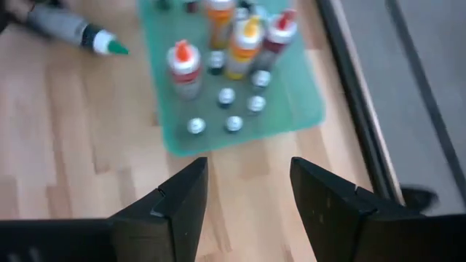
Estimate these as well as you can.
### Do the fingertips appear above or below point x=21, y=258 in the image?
above

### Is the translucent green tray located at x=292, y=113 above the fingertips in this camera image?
yes

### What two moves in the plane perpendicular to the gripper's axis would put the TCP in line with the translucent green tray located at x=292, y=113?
right: 7.5 cm, down: 4.1 cm

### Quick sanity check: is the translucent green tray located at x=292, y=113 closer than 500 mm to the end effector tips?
yes

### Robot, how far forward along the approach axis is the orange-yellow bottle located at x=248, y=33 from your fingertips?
roughly 16.8 cm

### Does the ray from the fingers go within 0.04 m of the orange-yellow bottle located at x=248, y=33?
no

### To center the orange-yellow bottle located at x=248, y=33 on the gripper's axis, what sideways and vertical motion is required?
right: 0.6 cm, up: 6.3 cm

